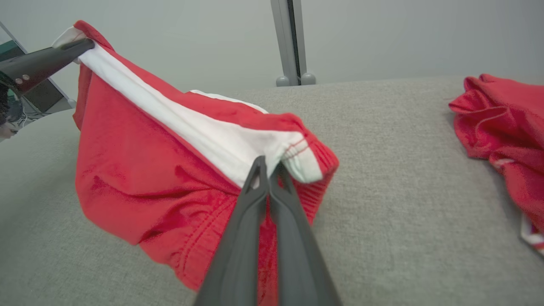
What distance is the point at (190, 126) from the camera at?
About 0.147 metres.
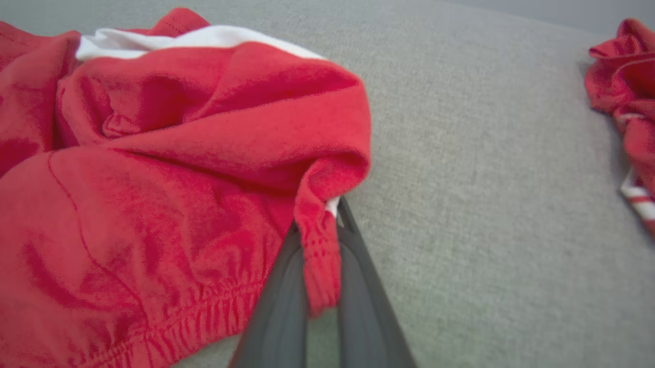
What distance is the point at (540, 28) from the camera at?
About 0.208 metres.
